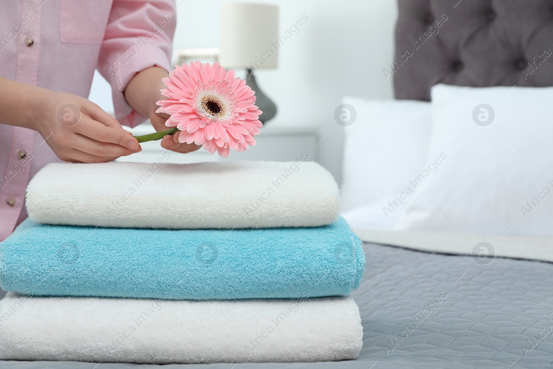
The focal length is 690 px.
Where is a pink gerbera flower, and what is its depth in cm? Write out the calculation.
Position in the image: (211, 108)
Edge pixels: (165, 78), (254, 140)
Size in the image = √((254 − 165)² + (140 − 78)²) = 108 px
True size ≈ 13.1 cm
Distance = focal length × true size / size in the image = 690 × 13.1 / 108 = 83.7 cm
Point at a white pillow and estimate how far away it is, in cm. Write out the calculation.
Position in the image: (382, 157)
Edge pixels: (359, 227), (400, 100)
Size in the image = √((400 − 359)² + (227 − 100)²) = 133 px
True size ≈ 35.8 cm
Distance = focal length × true size / size in the image = 690 × 35.8 / 133 = 185.7 cm
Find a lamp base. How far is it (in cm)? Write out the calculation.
Position in the image: (261, 99)
Edge pixels: (246, 69), (270, 119)
Size in the image = √((270 − 246)² + (119 − 69)²) = 55 px
True size ≈ 18.0 cm
Distance = focal length × true size / size in the image = 690 × 18.0 / 55 = 225.8 cm
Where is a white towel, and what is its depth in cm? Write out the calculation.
Position in the image: (184, 194)
Edge pixels: (29, 194), (338, 197)
Size in the image = √((338 − 29)² + (197 − 194)²) = 309 px
True size ≈ 36.0 cm
Distance = focal length × true size / size in the image = 690 × 36.0 / 309 = 80.4 cm
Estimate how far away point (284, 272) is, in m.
0.771
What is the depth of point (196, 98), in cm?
81.9
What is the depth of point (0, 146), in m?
1.035
